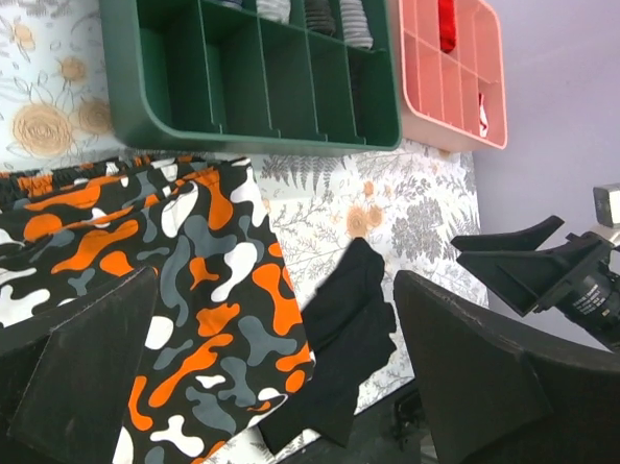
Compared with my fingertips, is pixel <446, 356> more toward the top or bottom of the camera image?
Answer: Bottom.
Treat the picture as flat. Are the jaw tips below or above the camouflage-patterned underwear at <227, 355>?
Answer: Above.
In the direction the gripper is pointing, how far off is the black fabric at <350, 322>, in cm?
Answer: 13.5 cm.
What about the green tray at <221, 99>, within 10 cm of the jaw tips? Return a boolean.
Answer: False
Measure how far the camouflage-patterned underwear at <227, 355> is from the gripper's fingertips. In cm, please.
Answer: 22.4 cm.
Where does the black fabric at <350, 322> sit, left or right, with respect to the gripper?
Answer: Right.
